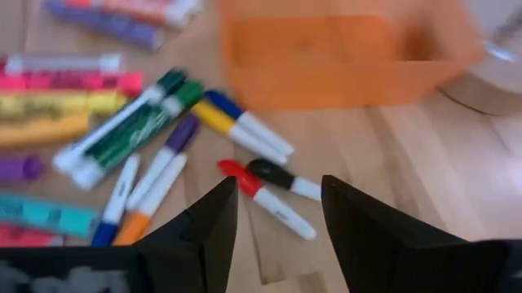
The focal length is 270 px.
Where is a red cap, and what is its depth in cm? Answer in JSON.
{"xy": [250, 184], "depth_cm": 20.0}
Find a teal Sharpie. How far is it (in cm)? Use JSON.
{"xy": [26, 211], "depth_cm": 17.5}
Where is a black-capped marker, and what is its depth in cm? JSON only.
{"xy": [262, 167], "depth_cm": 20.5}
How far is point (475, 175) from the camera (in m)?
0.219
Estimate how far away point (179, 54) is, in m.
0.250
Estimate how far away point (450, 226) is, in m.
0.202
